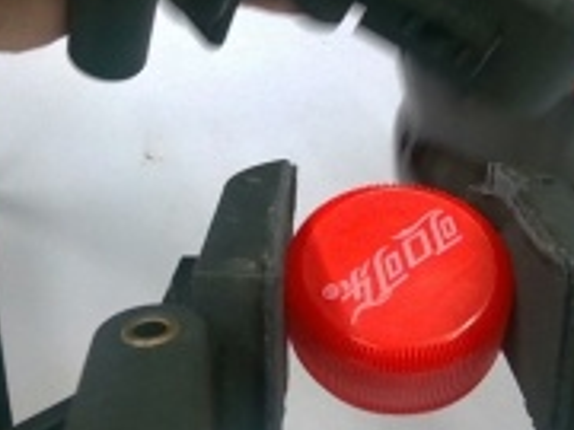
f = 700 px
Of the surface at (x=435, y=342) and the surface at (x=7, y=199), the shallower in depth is the surface at (x=435, y=342).
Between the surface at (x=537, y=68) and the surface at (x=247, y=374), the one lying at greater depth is the surface at (x=537, y=68).
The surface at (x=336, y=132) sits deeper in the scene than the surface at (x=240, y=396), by 27.9 cm.
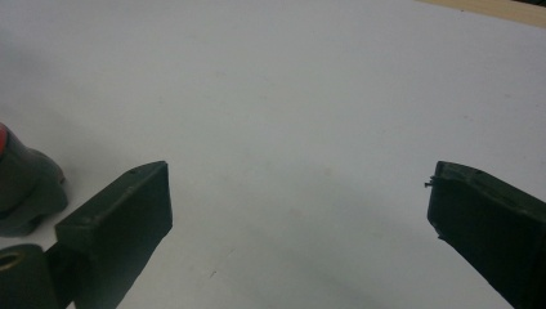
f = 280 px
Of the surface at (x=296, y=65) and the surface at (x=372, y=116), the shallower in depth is the surface at (x=372, y=116).
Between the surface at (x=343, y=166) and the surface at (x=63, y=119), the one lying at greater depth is the surface at (x=63, y=119).
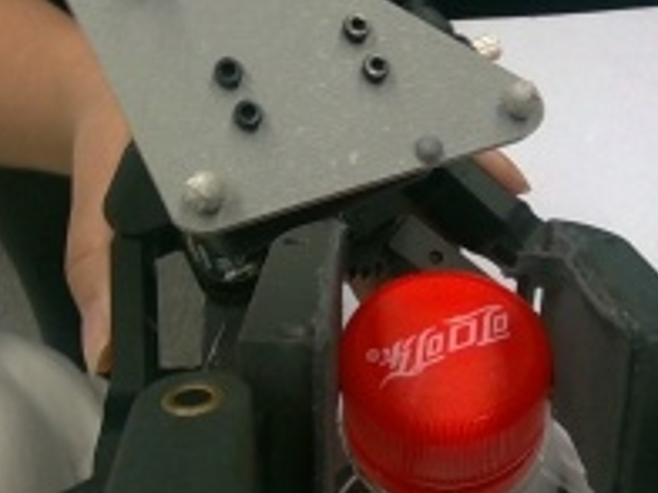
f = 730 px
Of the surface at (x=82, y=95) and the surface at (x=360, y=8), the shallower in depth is the surface at (x=360, y=8).
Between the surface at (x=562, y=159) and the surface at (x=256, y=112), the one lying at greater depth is the surface at (x=562, y=159).
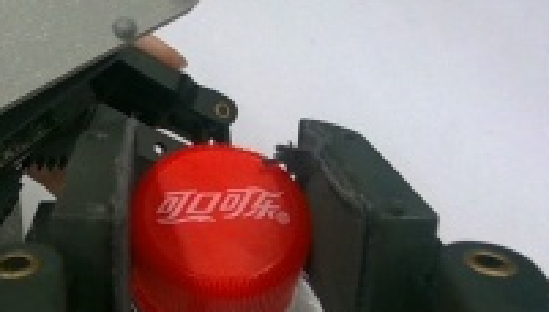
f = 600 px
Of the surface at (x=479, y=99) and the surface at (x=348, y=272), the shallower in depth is the surface at (x=348, y=272).
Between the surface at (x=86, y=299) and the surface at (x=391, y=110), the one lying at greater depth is the surface at (x=391, y=110).
